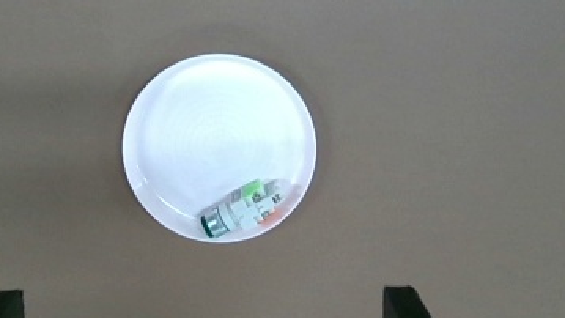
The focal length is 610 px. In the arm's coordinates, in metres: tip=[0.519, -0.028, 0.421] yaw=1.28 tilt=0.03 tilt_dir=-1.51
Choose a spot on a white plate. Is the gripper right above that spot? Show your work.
White plate: pixel (217, 123)
Where the gripper would land: (239, 85)
Offset right in the image: about -0.021 m
Offset up in the image: about -0.038 m
Image right, in the arm's axes = (cos(yaw), sin(yaw)) = (cos(1.28), sin(1.28)) = (0.287, 0.958)
Image up, in the arm's axes = (-sin(yaw), cos(yaw)) = (-0.958, 0.287)
Move = offset right * image right + offset up * image up = -0.021 * (0.287, 0.958) + (-0.038) * (-0.958, 0.287) = (0.030, -0.031) m
Target = tip + move = (0.519, -0.028) + (0.030, -0.031) = (0.549, -0.059) m
Length of the move = sqrt(0.030^2 + (-0.031)^2) = 0.043 m
Lined up (within 0.02 m)? 0.043 >= 0.02, so no
